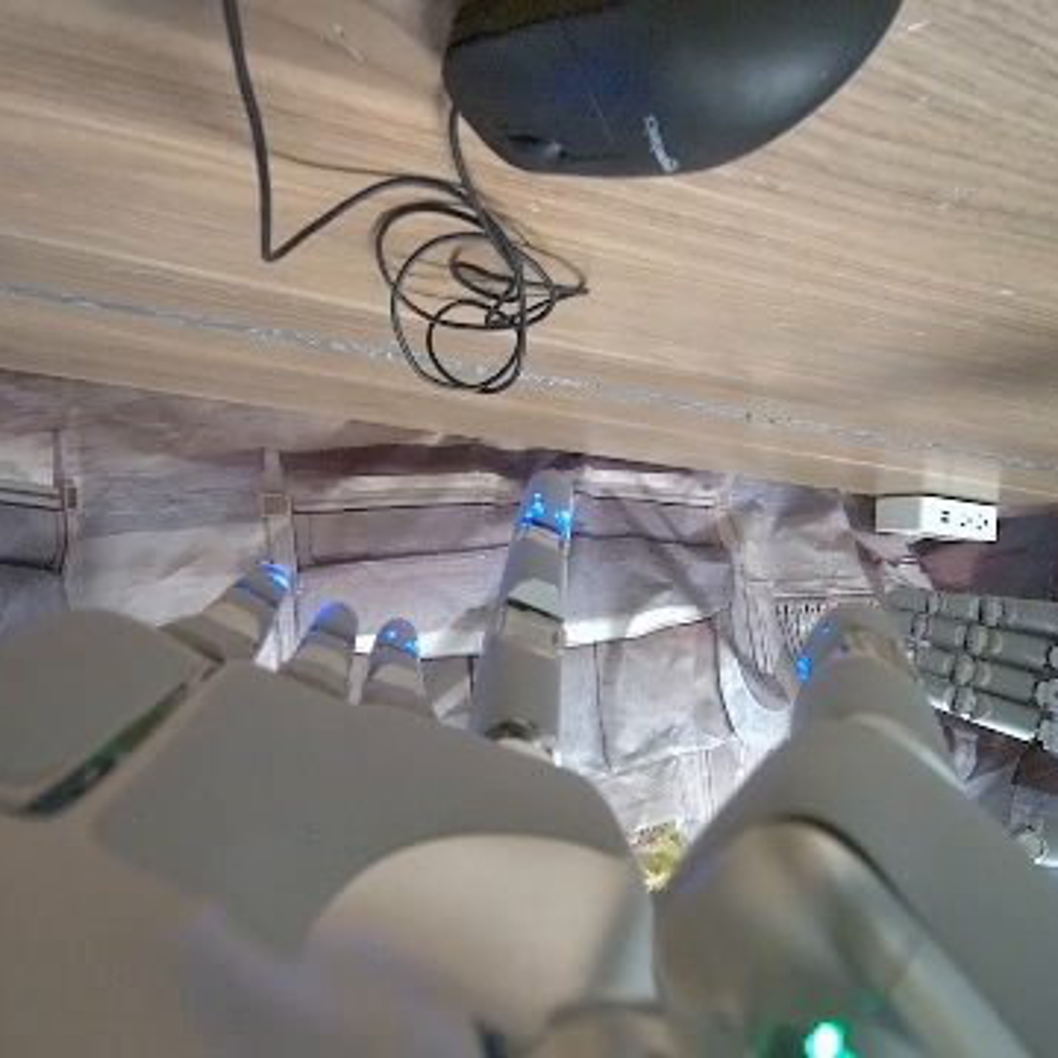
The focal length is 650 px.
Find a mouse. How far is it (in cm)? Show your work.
Location: (601, 86)
Endpoints: (448, 88), (836, 88)
Size in pixels = 836 - 448 = 388 px
True size ≈ 8.8 cm
Distance = focal length * true size / size in pixels = 650 * 8.8 / 388 = 14.7 cm
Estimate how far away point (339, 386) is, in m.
0.560
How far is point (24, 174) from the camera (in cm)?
26.4
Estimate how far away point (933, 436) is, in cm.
55.7
